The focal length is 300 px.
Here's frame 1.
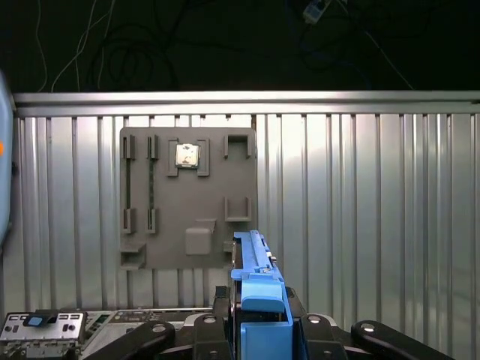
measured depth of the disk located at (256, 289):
0.12m
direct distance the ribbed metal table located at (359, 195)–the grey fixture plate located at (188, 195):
0.27m
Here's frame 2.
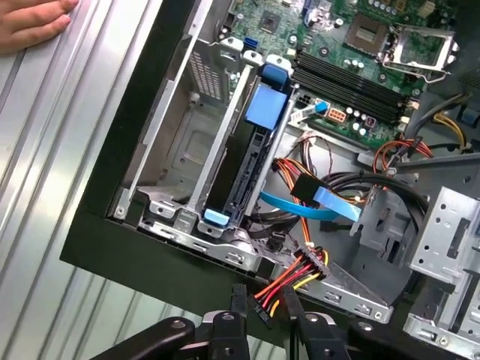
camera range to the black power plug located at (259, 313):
0.18m
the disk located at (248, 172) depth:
0.21m
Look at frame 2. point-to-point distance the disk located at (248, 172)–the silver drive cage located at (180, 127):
0.18m
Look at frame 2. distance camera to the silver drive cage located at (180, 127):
0.36m
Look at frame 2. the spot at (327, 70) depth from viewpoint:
0.34m
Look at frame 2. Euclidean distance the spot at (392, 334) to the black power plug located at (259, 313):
0.09m
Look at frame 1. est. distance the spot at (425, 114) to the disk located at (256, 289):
0.48m
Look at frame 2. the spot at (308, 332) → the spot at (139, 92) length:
0.16m
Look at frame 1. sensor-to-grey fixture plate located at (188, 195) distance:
0.45m
